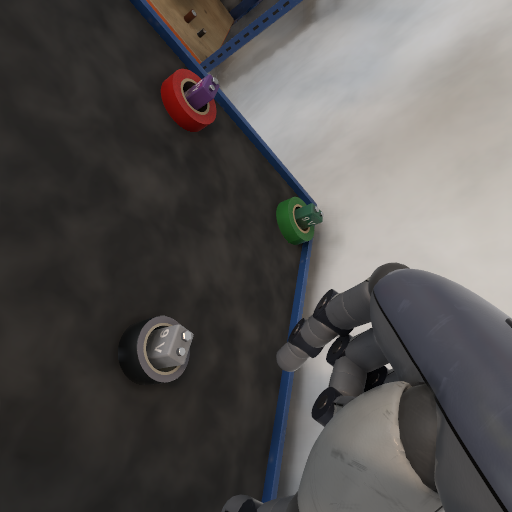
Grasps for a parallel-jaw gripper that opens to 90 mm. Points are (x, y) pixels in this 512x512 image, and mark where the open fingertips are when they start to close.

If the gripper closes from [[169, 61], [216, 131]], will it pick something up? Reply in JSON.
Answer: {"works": true}

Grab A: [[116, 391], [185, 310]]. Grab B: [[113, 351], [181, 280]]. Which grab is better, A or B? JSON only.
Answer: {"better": "A", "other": "slips"}

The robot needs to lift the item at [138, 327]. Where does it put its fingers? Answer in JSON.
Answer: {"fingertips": [[149, 303], [163, 399]]}

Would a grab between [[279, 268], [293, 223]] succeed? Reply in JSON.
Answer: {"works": false, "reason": "finger_hits_object"}

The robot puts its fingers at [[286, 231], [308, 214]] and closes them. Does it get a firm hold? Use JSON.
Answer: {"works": true}

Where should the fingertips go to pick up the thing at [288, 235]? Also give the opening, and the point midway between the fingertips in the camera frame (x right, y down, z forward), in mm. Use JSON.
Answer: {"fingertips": [[294, 192], [302, 246]], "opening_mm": 77, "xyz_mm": [56, -49, 538]}

